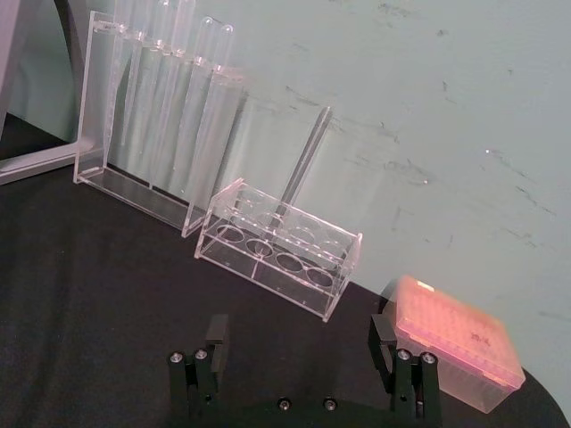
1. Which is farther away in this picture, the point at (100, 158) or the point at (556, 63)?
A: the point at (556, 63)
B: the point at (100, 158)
B: the point at (100, 158)
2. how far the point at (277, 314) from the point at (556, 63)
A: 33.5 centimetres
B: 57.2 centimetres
A: 33.5 centimetres
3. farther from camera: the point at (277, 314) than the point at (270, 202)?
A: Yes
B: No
B: No
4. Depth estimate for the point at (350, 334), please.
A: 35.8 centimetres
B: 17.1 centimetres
A: 35.8 centimetres
